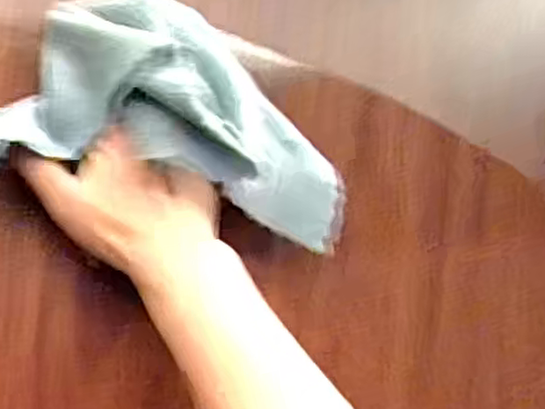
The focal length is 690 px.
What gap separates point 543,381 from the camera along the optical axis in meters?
0.596

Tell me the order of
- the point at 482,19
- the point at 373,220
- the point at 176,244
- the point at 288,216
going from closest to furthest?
the point at 176,244 < the point at 288,216 < the point at 373,220 < the point at 482,19

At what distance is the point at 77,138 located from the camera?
15.79 inches

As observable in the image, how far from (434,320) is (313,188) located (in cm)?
17.5

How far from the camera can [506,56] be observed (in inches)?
25.30

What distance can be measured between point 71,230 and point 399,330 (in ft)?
0.902

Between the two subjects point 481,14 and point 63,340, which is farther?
point 481,14

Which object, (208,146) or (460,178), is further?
(460,178)

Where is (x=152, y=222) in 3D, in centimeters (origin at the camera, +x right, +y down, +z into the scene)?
(-6.9, 1.1, 39.3)

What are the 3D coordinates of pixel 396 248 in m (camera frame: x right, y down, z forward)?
(0.096, 0.034, 0.554)

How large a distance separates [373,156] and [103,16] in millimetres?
232

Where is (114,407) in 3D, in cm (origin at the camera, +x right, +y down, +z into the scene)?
(-10.0, 12.9, 43.0)

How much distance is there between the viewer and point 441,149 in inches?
22.30

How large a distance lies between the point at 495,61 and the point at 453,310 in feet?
0.752

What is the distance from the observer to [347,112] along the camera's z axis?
537 mm

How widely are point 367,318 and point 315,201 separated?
0.121 meters

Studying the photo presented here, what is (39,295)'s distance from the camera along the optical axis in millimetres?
416

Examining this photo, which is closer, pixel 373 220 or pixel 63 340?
pixel 63 340

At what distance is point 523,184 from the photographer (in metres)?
0.626

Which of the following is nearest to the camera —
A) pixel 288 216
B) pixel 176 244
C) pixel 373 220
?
pixel 176 244

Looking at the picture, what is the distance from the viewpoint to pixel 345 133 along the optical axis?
0.540 m

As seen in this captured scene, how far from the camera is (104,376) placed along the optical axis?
0.432 metres

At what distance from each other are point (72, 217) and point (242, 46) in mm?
198
